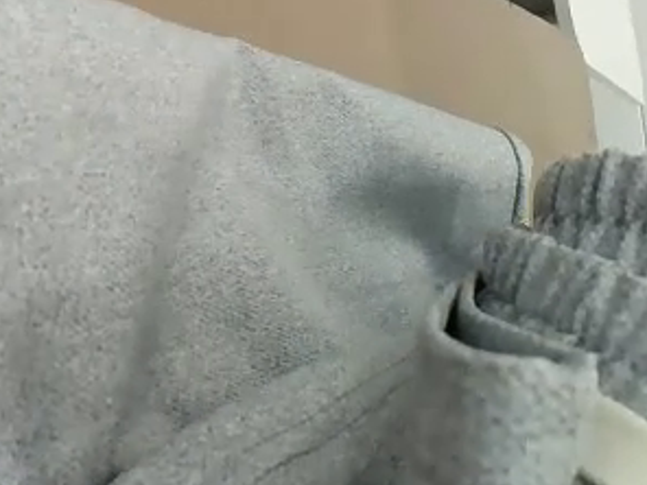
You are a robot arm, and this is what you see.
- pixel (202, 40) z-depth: 0.178 m
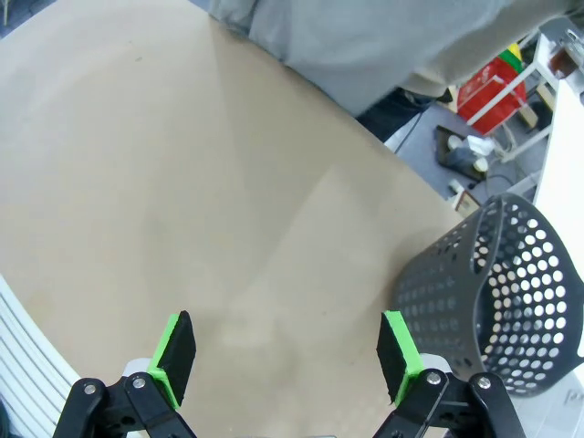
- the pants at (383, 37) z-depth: 0.405 m
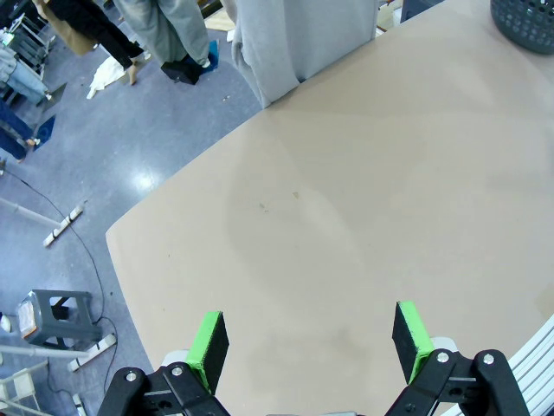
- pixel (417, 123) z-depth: 0.470 m
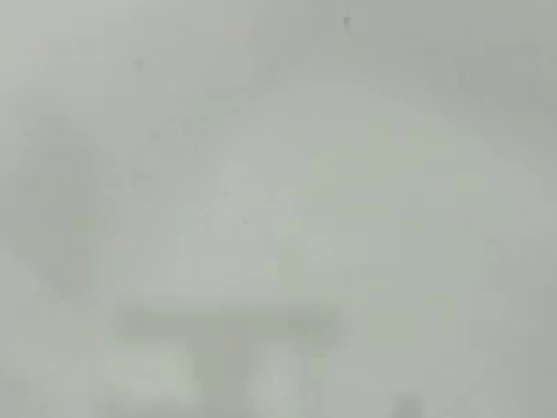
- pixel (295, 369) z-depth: 0.240 m
